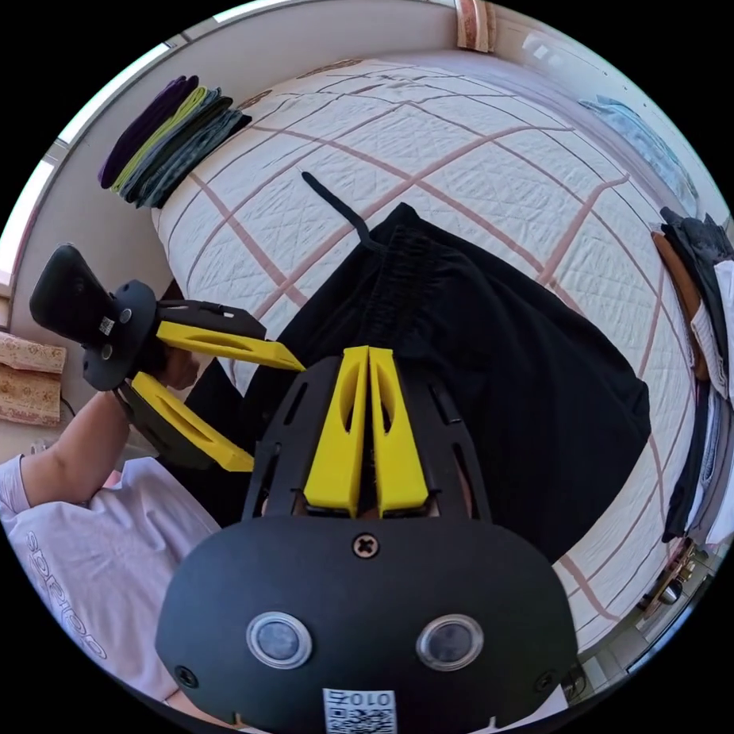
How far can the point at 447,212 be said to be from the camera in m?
0.236

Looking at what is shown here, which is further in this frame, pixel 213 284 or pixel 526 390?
pixel 213 284

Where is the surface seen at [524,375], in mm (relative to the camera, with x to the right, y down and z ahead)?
(156, 7, 186)

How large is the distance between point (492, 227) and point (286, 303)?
0.278 meters

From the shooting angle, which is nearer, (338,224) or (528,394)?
(528,394)

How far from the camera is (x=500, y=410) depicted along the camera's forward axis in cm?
18.8

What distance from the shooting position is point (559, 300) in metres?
0.184

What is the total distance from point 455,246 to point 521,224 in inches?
5.01

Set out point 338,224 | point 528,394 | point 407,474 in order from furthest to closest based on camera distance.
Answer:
point 338,224 → point 528,394 → point 407,474

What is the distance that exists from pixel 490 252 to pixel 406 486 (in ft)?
0.908

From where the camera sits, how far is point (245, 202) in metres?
0.296

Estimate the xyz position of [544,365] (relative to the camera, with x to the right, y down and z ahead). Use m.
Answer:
(0.180, -0.004, 0.181)

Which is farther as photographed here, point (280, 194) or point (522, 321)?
point (280, 194)

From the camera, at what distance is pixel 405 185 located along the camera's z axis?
0.821ft

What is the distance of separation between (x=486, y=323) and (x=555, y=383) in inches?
3.89

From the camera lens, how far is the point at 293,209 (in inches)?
10.72

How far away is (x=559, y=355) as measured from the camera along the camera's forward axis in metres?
0.180

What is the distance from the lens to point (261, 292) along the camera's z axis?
10.37 inches

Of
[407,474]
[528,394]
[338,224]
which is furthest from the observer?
[338,224]

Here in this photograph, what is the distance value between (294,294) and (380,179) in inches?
8.44

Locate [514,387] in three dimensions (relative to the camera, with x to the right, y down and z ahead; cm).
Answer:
(14.5, 1.9, 18.7)

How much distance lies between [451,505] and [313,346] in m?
0.203

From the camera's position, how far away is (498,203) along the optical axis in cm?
22.8
